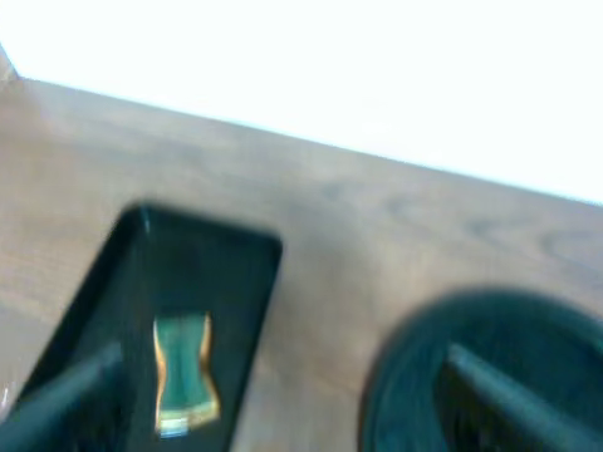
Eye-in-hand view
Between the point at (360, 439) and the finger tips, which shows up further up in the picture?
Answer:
The finger tips.
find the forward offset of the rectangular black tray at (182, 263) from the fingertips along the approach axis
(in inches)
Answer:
13.0 in.
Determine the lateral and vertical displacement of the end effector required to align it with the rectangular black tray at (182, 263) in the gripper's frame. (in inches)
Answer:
4.6 in left / 6.7 in down.
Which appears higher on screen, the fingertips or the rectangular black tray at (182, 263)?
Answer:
The rectangular black tray at (182, 263).
